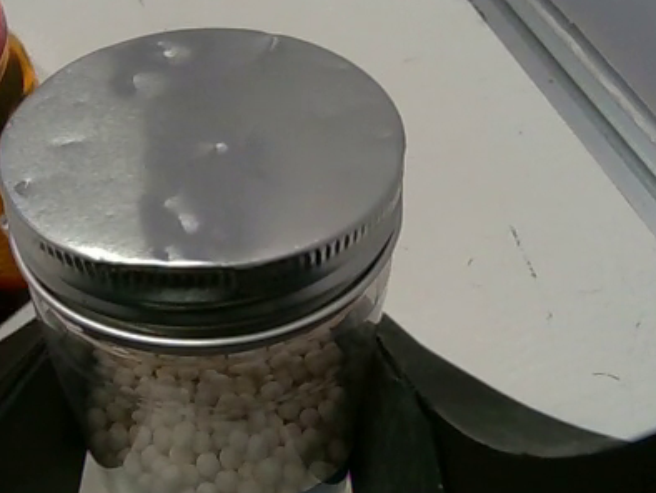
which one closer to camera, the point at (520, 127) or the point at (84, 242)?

the point at (84, 242)

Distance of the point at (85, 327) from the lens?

approx. 8.2 centimetres

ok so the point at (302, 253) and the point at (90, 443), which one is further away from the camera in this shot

the point at (90, 443)

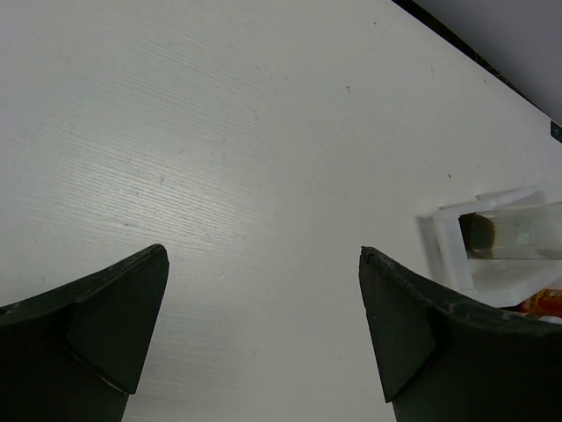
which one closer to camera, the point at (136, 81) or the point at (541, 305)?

the point at (136, 81)

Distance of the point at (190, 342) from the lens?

approx. 31.2 centimetres

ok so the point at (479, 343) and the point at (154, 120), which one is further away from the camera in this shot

the point at (154, 120)

